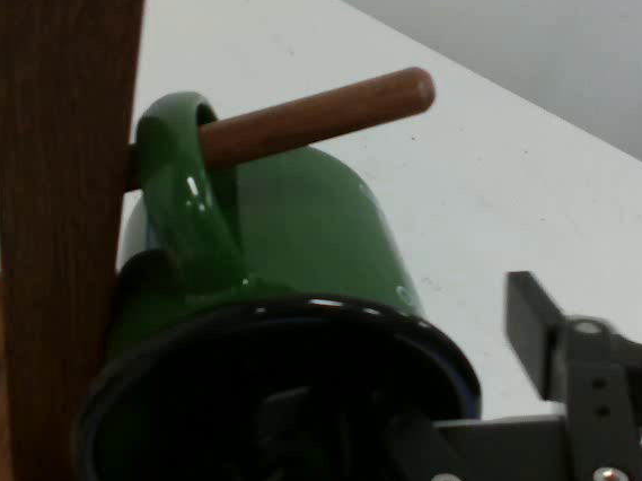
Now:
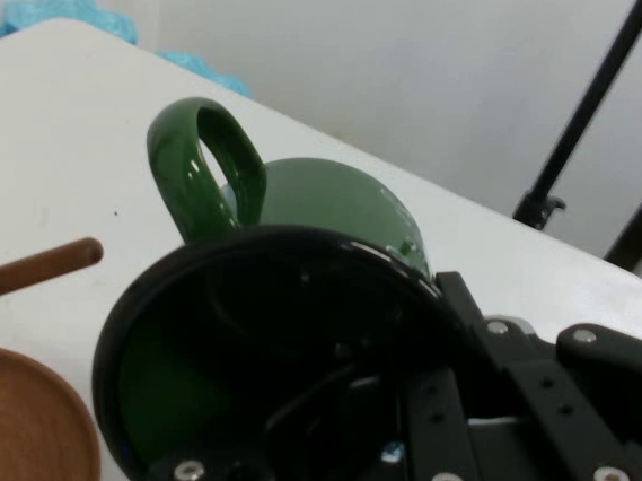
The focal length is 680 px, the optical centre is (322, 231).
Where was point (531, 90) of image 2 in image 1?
out of view
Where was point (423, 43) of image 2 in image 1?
[595, 16]
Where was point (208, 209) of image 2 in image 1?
moved
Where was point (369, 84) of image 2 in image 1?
[522, 60]
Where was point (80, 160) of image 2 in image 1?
[242, 82]
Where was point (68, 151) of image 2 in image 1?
[228, 71]
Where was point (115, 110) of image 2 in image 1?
[278, 34]
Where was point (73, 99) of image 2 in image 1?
[233, 18]
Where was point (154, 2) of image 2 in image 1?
out of view
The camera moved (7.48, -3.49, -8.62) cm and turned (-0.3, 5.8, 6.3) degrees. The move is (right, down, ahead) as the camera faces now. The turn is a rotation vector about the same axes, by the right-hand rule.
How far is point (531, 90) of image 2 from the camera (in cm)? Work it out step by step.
Same point in image 1: out of view, so can't triangulate
Estimated depth ~ 95.0 cm
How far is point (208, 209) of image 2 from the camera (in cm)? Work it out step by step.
Same point in image 1: it moved, so can't triangulate
Estimated depth ~ 14.8 cm
